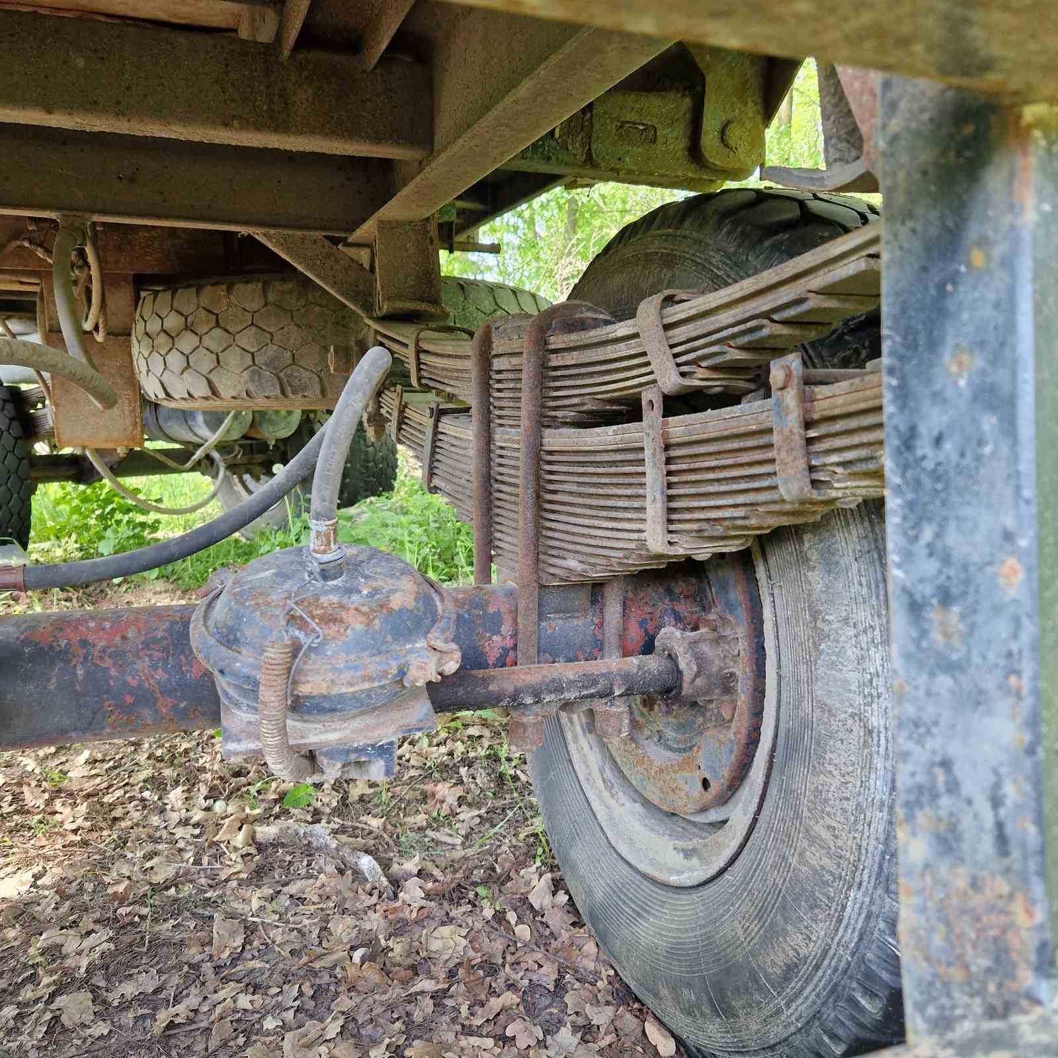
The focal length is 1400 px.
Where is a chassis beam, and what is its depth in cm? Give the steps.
Position in the image: (502, 96)
Edges: (352, 239), (603, 30)
Size in pixels = sqrt((603 - 352)^2 + (239 - 30)^2) = 327 px
Physical size ≈ 36.6 cm
Distance = focal length * physical size / size in pixels = 1400 * 36.6 / 327 = 156.7 cm
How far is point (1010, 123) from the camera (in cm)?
91.2
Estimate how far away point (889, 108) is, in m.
0.949
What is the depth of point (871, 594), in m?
1.369
